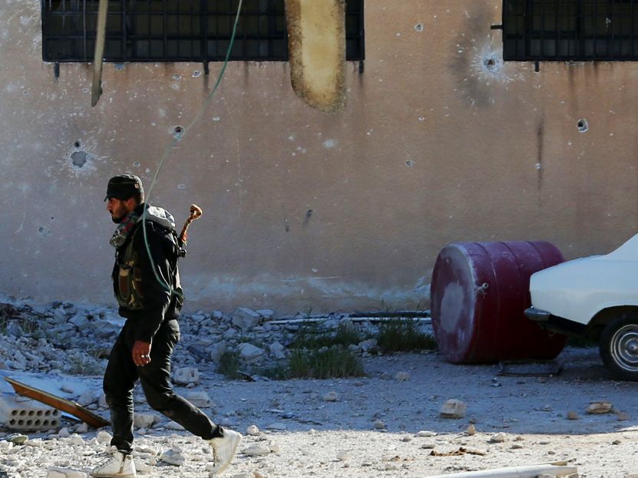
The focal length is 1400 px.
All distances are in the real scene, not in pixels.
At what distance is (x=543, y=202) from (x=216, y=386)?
4.99 m

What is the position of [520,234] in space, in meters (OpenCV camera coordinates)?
(2.14, -0.05, 14.83)

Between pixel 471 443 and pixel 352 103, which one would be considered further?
pixel 352 103

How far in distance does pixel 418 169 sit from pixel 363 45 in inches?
55.6

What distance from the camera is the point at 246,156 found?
47.3 ft

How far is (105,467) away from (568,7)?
29.0 ft

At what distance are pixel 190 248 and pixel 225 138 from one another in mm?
1195

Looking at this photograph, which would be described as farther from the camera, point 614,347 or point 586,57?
point 586,57

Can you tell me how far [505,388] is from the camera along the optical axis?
11.3 meters

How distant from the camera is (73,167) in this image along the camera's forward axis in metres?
14.1

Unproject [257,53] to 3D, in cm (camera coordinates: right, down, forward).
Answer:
(-64, -192, 1446)

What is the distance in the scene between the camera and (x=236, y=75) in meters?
14.4

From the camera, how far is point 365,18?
14.5 meters

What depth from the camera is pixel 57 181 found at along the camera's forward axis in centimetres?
1411

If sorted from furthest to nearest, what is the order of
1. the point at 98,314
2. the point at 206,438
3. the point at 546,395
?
1. the point at 98,314
2. the point at 546,395
3. the point at 206,438

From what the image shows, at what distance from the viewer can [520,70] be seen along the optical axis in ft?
48.3

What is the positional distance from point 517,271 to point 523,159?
2.76 m

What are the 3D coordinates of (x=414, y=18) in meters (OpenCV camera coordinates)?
(0.98, -2.29, 14.56)

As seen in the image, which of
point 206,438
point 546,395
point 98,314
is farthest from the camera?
point 98,314

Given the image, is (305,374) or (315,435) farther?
(305,374)

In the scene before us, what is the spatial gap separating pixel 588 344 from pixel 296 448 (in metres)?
5.66

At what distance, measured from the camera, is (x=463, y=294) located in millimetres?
12255

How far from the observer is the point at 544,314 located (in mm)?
11610
